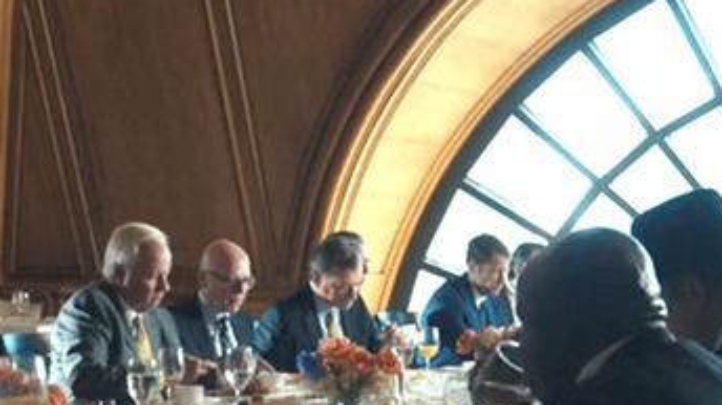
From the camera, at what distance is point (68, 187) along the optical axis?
1080 centimetres

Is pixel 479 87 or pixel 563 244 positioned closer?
pixel 563 244

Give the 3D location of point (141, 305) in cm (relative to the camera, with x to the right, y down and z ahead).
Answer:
(-76, 36, 594)

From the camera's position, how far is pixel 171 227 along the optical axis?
10468 millimetres

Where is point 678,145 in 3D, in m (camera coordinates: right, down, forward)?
(1.83, -0.33, 10.00)

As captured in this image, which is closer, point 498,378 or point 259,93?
point 498,378

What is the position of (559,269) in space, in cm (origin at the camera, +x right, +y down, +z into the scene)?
(31, 11, 273)

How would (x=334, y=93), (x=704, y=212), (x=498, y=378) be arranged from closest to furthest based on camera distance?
(x=704, y=212) < (x=498, y=378) < (x=334, y=93)

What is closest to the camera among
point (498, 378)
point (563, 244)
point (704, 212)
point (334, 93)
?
point (563, 244)

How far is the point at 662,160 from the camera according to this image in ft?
33.0

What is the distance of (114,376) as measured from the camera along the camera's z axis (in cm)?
524

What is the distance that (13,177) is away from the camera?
1099 centimetres

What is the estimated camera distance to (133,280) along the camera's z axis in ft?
19.3

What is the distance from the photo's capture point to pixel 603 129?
399 inches

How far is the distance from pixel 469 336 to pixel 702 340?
3.40m

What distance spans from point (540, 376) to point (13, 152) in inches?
339

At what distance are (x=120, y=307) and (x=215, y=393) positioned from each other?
0.44m

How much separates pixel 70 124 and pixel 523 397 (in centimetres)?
682

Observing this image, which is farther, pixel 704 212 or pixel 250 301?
pixel 250 301

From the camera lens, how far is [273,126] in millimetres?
10083

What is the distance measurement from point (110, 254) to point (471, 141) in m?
4.78

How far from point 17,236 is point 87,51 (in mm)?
1381

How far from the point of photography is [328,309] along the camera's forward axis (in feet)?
23.6
